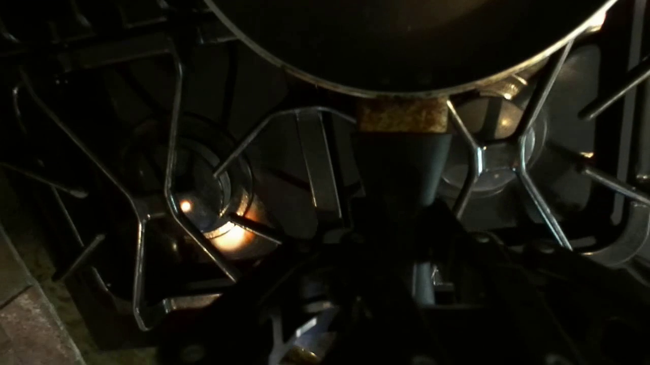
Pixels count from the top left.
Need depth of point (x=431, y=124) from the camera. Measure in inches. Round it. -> ~6 inches.
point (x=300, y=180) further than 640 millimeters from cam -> No.
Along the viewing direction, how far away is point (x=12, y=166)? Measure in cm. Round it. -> ~26 centimeters.
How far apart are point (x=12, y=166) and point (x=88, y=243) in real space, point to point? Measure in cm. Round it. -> ~7 centimeters.
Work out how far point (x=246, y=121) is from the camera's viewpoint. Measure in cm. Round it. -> ~29 centimeters.
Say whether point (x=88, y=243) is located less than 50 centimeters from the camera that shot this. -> Yes.
